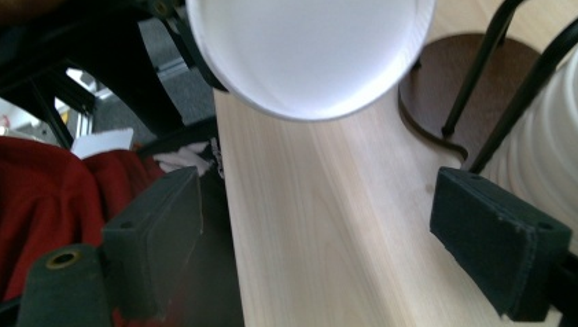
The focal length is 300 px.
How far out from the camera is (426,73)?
0.238m

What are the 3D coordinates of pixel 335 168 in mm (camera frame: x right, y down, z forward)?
(37, 4, 236)

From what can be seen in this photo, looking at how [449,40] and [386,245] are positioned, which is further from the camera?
[449,40]

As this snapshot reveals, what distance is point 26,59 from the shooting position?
0.351 meters

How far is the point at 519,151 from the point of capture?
0.124m

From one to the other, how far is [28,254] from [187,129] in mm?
284

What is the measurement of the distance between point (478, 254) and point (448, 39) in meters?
0.227

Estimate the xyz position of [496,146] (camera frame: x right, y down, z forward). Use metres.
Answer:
(0.109, -0.009, 0.156)

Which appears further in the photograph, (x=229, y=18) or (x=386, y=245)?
(x=386, y=245)

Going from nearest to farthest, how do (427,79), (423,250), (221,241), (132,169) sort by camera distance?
(423,250), (427,79), (221,241), (132,169)

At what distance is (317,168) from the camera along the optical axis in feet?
0.788

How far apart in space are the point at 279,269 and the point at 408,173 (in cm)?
11.7

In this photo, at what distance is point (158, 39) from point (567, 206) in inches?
63.16

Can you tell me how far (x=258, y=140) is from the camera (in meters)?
0.267

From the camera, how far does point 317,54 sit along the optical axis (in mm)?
86

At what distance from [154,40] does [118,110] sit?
0.391 m

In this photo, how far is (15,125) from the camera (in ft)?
4.782

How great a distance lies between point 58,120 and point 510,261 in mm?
1534

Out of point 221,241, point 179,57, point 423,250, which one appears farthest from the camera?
point 179,57

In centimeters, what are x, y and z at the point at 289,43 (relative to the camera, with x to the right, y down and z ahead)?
(0.0, -3.4, 8.4)

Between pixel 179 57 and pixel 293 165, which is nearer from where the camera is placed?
pixel 293 165

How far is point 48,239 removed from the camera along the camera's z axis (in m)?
0.267

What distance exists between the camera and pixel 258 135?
269mm
